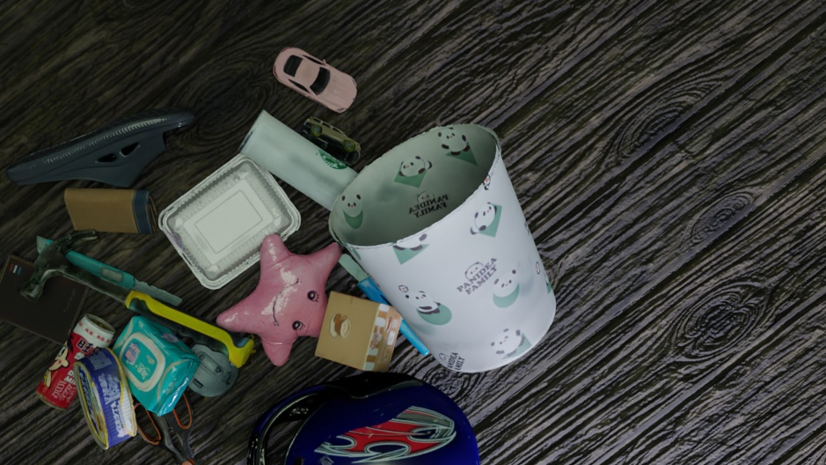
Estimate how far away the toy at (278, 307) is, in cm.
113.4
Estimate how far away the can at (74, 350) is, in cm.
114.3
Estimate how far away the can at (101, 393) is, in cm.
112.2
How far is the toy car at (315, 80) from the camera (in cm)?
111.9
